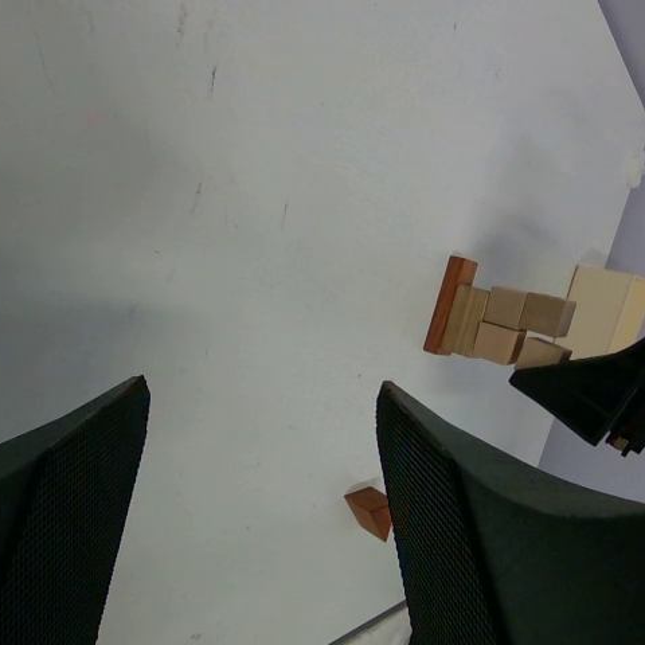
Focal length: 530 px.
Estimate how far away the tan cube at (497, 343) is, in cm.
41.0
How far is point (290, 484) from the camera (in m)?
0.394
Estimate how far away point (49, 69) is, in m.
0.204
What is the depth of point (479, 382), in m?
0.594
